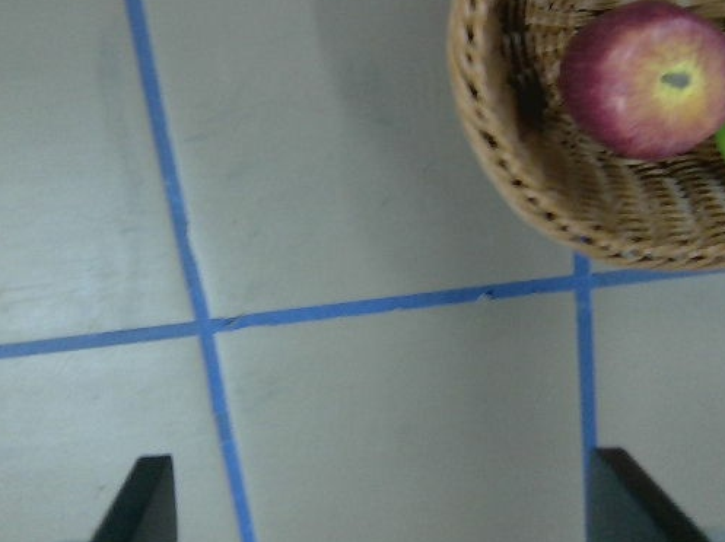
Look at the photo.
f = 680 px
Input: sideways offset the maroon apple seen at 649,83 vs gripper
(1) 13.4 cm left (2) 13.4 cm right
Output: 2
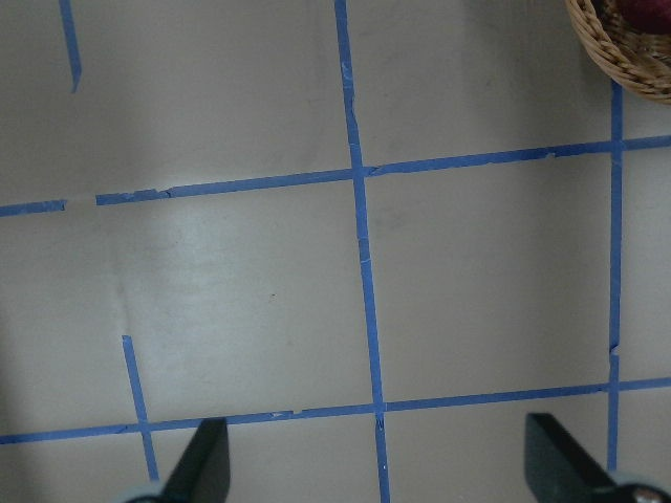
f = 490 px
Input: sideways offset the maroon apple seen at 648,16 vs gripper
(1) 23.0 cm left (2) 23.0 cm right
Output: 2
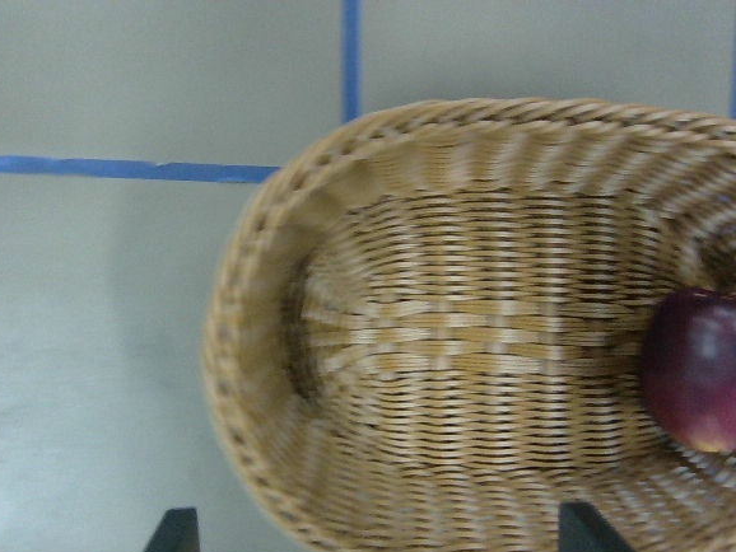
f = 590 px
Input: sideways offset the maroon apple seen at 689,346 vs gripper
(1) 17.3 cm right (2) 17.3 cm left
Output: 1
